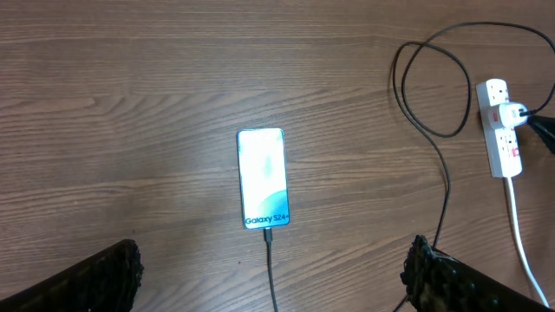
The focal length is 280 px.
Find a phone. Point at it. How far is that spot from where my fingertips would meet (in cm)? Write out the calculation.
Where the fingertips would meet: at (275, 256), depth: about 9.5 cm
Phone: at (261, 142), depth: about 45.6 cm
Ahead = object depth - fingertip depth = 45.6 - 9.5 = 36.1 cm
Right of the fingertips: about -2.6 cm
Down from the fingertips: about -5.6 cm
Total distance = sqrt(ahead^2 + right^2 + down^2) = sqrt(36.1^2 + (-2.6)^2 + (-5.6)^2) = 36.6 cm
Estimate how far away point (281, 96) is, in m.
0.481
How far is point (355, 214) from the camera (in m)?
0.502
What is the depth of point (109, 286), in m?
0.079
